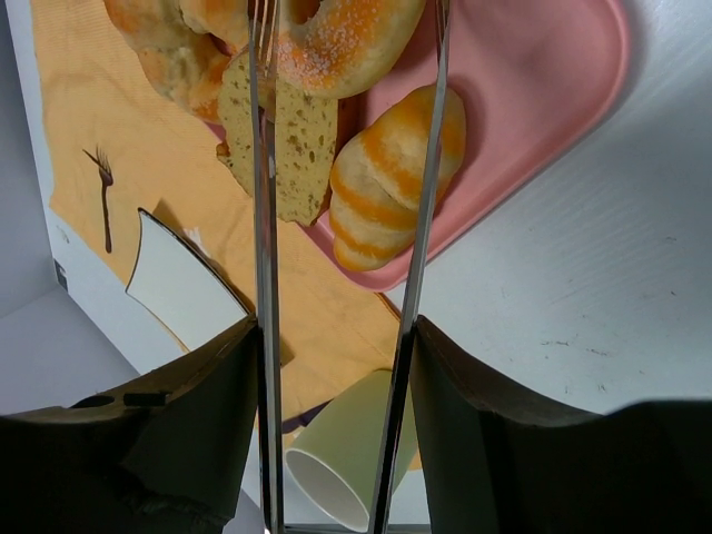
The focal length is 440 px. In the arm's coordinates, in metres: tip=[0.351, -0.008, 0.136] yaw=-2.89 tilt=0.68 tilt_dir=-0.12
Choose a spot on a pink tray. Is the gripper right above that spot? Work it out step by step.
Pink tray: at (537, 66)
Going straight down, the gripper lands at: (486, 192)
Offset right in the image ≈ 0.011 m
Offset up in the image ≈ 0.063 m
Image right, in the arm's axes = (cos(yaw), sin(yaw)) = (cos(-2.89), sin(-2.89)) = (-0.969, -0.249)
Image up, in the arm's axes = (-sin(yaw), cos(yaw)) = (0.249, -0.969)
Move = offset right × image right + offset up × image up = 0.011 × (-0.969, -0.249) + 0.063 × (0.249, -0.969) = (0.005, -0.064) m
New position = tip + move = (0.351, -0.008) + (0.005, -0.064) = (0.356, -0.072) m
Distance to move = √(0.005² + (-0.064)²) = 0.064 m
Lined up (within 0.02 m)? 0.064 ≥ 0.02, so no
